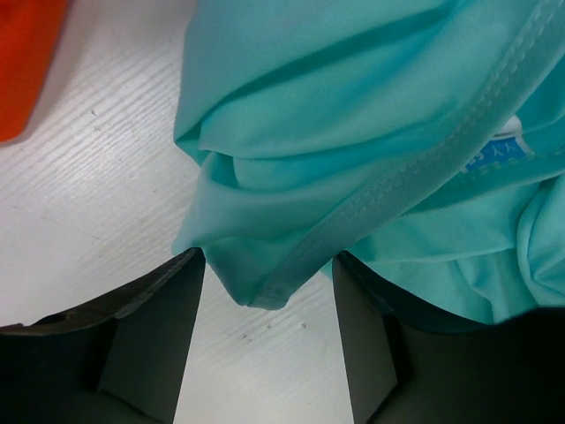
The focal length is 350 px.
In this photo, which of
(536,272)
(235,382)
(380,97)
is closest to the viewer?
(380,97)

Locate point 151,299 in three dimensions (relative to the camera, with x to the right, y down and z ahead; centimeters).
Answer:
(-3.4, 2.2, 9.1)

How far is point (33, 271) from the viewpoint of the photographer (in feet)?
0.613

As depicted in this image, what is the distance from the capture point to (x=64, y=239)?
186 mm

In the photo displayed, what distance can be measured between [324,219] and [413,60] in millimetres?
62

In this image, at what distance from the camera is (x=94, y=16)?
0.556 feet

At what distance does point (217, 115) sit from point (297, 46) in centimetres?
4.1

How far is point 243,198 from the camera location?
0.435 ft

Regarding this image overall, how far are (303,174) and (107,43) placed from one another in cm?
12.5

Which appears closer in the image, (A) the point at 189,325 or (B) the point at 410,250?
(A) the point at 189,325

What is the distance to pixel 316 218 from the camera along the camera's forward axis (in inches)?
5.26

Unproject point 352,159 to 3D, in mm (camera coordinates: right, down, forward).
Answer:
(27, -21, 127)

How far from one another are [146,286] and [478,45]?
4.80 inches

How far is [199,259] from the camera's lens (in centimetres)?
13.9

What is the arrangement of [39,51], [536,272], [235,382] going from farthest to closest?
[235,382] > [536,272] > [39,51]

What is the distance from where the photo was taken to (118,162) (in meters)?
0.182

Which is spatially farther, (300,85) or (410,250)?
(410,250)

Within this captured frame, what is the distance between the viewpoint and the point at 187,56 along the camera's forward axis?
0.146 m

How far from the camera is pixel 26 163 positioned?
0.178m

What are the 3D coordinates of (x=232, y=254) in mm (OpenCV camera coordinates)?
(-19, 16, 146)

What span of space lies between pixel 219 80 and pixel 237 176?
0.038 metres

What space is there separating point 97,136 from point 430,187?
0.531ft
